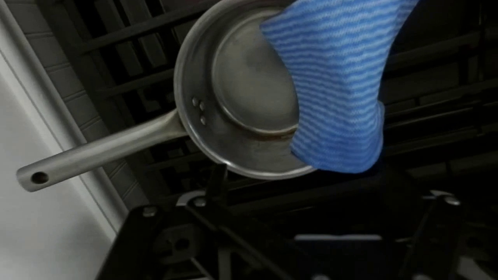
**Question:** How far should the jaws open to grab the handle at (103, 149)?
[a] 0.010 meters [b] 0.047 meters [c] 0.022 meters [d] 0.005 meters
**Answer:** [c]

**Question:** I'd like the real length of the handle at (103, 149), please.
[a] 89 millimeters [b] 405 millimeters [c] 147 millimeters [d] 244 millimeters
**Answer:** [c]

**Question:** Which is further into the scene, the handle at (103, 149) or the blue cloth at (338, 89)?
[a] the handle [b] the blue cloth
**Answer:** [a]

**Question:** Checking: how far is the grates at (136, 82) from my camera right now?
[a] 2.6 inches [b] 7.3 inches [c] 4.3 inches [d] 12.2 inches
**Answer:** [d]

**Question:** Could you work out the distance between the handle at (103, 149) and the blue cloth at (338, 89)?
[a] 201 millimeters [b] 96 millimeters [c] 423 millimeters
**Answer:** [a]

